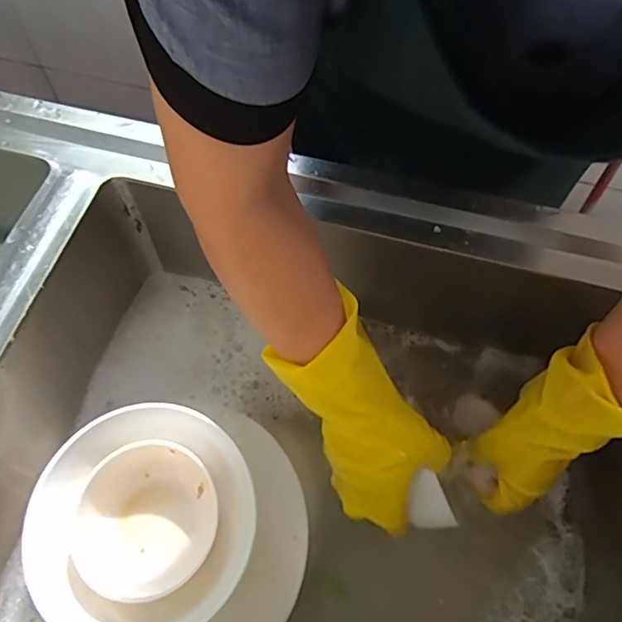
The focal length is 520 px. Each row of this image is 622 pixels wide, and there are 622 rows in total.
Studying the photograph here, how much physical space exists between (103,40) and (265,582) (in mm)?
1337

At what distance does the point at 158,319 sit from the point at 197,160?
0.324 meters

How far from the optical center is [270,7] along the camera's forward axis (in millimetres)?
210

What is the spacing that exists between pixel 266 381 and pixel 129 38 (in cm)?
117.8

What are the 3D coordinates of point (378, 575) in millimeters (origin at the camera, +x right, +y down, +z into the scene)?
(62, 247, 500)

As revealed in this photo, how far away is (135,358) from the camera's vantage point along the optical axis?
55.3 centimetres

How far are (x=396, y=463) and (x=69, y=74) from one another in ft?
4.278

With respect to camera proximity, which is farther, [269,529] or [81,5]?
[81,5]

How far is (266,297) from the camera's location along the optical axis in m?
0.348

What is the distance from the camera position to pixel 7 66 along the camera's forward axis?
3.900ft

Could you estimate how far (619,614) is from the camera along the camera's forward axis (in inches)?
19.71

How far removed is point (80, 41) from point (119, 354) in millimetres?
1083

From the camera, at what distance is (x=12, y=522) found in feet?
1.537

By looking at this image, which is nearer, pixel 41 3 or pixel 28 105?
pixel 28 105

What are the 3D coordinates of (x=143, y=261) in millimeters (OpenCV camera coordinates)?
(-192, -57, 583)

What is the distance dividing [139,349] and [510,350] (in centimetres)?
39.4

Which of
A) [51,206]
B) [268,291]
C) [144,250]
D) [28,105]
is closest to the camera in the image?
[268,291]

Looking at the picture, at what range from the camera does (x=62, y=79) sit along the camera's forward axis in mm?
1276

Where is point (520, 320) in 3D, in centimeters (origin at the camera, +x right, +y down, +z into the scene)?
(21.8, 0.9, 54.9)

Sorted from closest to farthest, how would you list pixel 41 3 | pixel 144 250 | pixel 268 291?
pixel 268 291, pixel 144 250, pixel 41 3

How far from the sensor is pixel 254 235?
0.320 m

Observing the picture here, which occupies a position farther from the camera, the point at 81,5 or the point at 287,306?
the point at 81,5

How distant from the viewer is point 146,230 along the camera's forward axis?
1.726 feet
